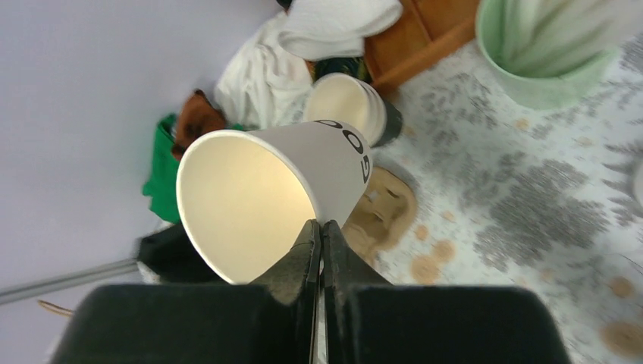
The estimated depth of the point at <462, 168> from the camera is 43.6 cm.
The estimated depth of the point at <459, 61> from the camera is 43.2 cm.
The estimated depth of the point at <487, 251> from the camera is 42.2 cm.
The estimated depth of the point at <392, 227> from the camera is 44.6 cm.
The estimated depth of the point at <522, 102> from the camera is 38.0 cm.
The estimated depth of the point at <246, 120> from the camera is 62.9 cm.
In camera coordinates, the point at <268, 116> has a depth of 59.4 cm.
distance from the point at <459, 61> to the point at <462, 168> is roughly 14.3 cm
